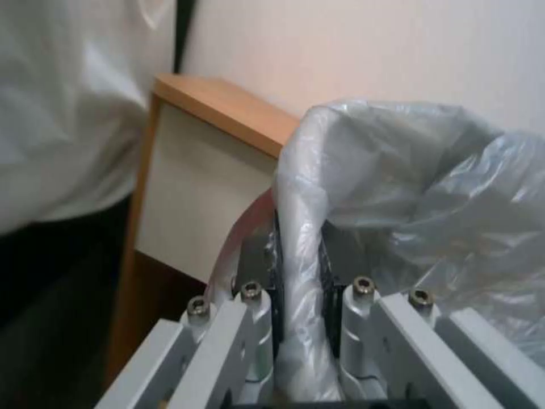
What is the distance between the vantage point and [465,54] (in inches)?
21.82

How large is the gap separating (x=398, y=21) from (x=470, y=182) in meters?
0.48

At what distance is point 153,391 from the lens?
71 millimetres

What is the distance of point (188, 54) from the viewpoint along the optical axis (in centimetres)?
59.5

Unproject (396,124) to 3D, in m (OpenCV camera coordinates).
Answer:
(0.070, -0.035, 0.155)

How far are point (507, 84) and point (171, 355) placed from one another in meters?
0.73

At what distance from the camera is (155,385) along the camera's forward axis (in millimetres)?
72

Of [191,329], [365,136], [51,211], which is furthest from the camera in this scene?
[51,211]

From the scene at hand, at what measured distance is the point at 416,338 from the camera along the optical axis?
71 mm

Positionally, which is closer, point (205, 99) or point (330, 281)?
point (330, 281)

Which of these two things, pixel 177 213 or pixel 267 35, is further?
pixel 267 35

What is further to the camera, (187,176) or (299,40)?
(299,40)

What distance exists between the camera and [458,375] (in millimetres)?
62

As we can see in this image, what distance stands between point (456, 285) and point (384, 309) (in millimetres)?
132

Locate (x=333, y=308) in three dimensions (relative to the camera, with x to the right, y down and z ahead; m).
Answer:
(0.023, 0.028, 0.102)

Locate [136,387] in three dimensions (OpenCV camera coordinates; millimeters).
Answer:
(-34, 33, 68)

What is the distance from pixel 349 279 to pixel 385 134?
8.3cm

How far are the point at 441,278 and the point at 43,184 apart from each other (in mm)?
347

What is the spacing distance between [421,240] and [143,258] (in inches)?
13.28

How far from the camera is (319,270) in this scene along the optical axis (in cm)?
11.8

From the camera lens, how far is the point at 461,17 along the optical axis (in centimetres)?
53.9

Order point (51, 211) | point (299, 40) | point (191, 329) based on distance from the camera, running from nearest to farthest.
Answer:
point (191, 329) → point (51, 211) → point (299, 40)

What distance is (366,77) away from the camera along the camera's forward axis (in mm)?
581
